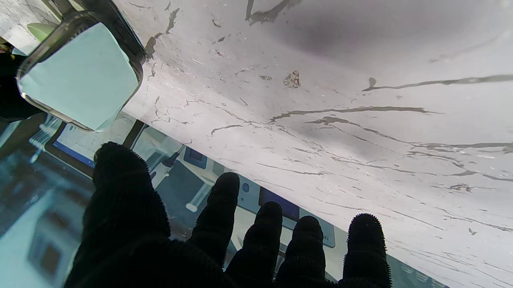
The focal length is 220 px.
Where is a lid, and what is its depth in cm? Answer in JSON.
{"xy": [80, 72], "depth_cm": 14.0}
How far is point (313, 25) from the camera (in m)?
0.09
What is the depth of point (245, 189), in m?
0.70
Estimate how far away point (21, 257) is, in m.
0.62
